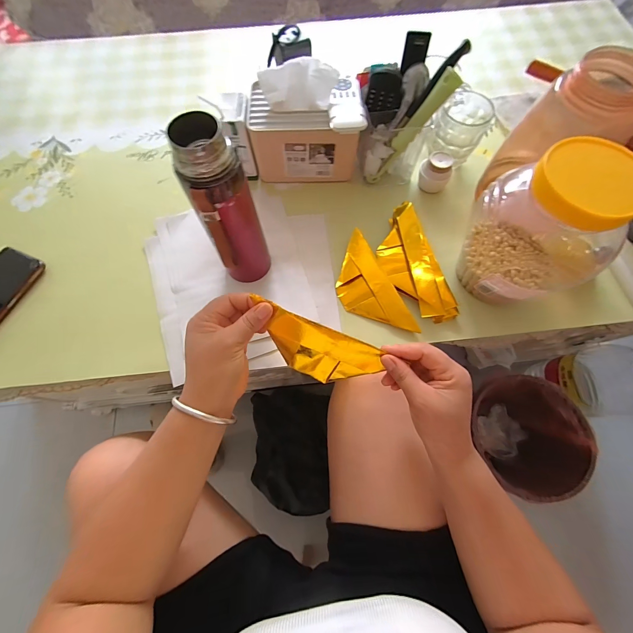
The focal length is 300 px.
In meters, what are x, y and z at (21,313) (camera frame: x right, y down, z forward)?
(-0.434, -0.005, 0.441)

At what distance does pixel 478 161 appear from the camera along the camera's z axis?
54.2 centimetres

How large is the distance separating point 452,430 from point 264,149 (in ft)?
1.509

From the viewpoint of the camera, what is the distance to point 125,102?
1.893ft

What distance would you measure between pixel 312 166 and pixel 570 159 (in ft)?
1.096

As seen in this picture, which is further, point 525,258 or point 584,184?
point 525,258

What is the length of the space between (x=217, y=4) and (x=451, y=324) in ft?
3.966

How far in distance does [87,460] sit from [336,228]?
465 mm

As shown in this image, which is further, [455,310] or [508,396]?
[508,396]

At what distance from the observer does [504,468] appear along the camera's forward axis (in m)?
0.691

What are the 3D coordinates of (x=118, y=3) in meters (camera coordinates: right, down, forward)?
(-0.609, -0.965, 0.925)

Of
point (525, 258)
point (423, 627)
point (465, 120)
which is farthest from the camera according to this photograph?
point (465, 120)

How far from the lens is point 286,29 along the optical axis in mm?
455

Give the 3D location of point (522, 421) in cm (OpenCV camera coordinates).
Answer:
(46.0, 23.4, 67.1)

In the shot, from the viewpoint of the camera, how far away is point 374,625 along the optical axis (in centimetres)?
26.5

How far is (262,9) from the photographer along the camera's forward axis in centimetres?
94.2

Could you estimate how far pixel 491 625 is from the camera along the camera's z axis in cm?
30.3

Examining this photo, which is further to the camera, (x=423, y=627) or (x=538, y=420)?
(x=538, y=420)

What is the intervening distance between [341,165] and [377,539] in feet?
1.754

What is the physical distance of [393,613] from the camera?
0.903 feet

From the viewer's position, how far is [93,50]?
0.674m

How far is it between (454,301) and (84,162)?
676 mm

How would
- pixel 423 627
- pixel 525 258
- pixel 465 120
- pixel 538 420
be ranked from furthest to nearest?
pixel 538 420
pixel 465 120
pixel 525 258
pixel 423 627
